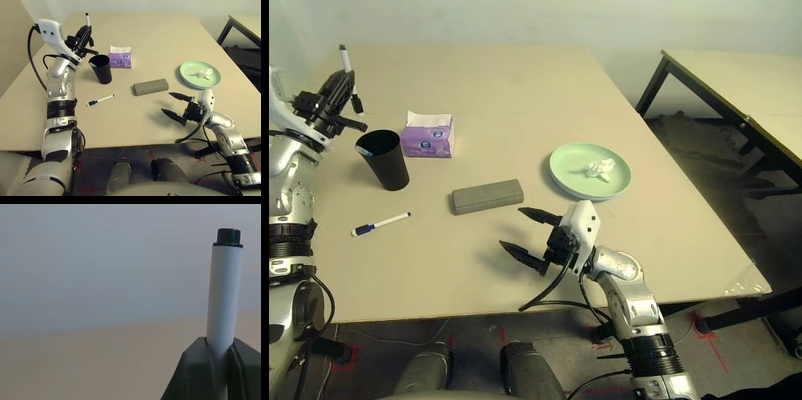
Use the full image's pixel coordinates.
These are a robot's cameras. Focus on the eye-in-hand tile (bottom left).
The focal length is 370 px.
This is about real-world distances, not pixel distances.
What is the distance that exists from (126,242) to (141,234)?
0.04 m

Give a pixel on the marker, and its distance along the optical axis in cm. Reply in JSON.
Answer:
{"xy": [225, 288], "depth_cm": 11.6}

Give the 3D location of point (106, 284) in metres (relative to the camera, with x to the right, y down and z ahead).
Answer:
(-0.063, -0.047, 1.012)

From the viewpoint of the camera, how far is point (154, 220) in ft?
3.26

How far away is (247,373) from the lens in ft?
0.32

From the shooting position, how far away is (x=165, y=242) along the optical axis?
1.01 m

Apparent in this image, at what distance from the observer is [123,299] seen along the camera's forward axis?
1.03 meters

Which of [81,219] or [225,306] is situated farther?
[81,219]

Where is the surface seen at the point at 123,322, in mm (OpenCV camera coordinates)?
(-17, 58, 1040)

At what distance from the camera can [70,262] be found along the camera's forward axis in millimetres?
990

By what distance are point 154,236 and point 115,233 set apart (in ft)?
0.34

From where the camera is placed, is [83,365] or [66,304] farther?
[66,304]

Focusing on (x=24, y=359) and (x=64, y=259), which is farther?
(x=64, y=259)

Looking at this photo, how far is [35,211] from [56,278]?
16.7 cm

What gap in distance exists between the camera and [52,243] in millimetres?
976

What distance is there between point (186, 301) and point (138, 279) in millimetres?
151

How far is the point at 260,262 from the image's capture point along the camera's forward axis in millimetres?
1056

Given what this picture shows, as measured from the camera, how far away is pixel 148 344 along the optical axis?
792mm
